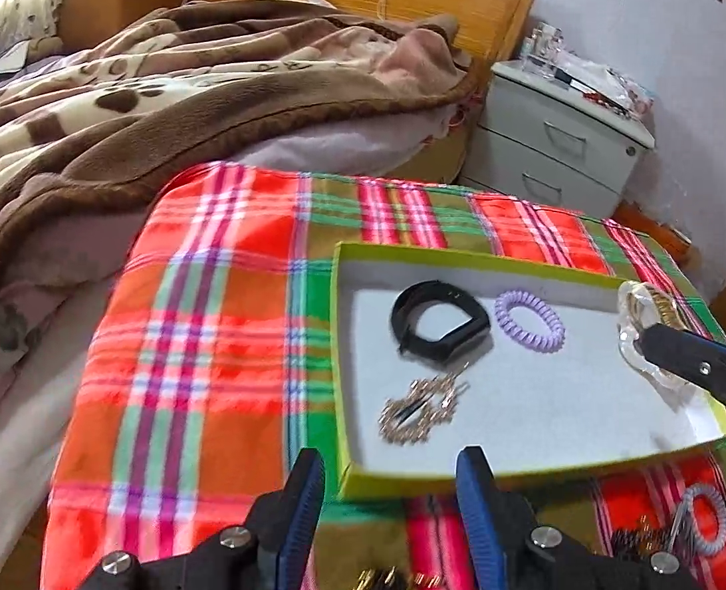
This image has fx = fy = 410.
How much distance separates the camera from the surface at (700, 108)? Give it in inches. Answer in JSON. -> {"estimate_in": 34.3}
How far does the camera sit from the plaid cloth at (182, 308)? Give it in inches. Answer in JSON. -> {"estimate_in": 9.0}
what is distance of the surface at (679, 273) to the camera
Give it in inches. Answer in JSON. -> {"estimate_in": 15.7}
